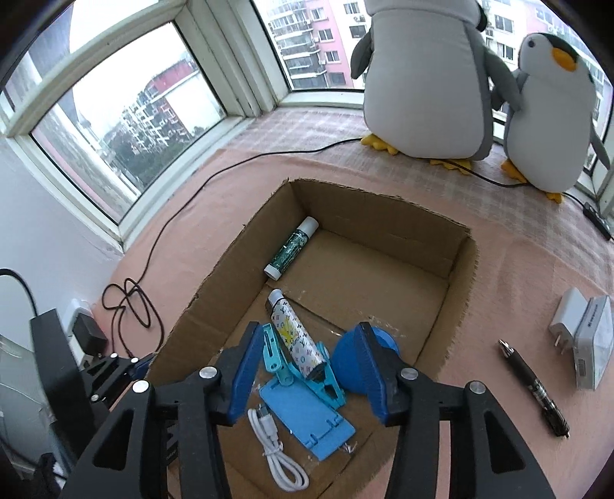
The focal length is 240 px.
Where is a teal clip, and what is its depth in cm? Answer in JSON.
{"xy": [302, 377], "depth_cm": 16.4}
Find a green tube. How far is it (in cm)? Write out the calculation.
Position in the image: (293, 247)
Opposite edges: (268, 277), (315, 219)
Span in pixels = √((315 - 268)² + (277 - 219)²) = 75 px
True span ≈ 7.3 cm
Depth = focal length · true span / span in pixels = 240 · 7.3 / 75 = 23.4 cm
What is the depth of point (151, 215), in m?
0.384
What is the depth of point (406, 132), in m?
0.233
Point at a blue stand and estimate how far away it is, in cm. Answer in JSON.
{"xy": [307, 418], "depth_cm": 15.3}
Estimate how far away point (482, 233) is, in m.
0.192
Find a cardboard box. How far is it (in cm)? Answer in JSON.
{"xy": [456, 264], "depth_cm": 15.9}
